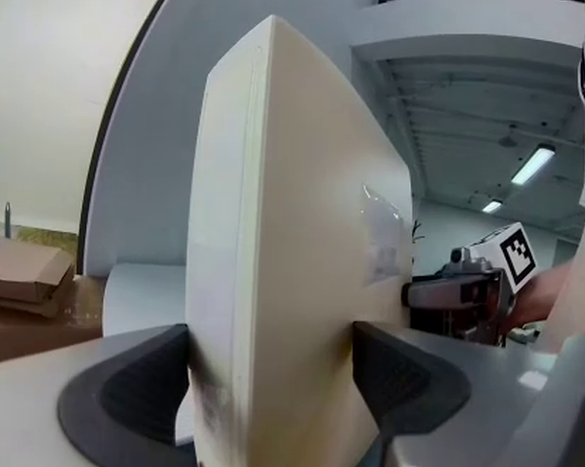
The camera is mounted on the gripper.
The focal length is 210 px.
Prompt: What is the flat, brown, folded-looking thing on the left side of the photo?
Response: A cardboard box

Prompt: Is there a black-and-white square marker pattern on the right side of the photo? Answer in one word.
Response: Yes

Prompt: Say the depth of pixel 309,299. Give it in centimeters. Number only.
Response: 7.4

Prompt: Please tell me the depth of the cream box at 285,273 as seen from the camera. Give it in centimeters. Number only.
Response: 6.7

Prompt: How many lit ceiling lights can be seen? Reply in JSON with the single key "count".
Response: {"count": 2}

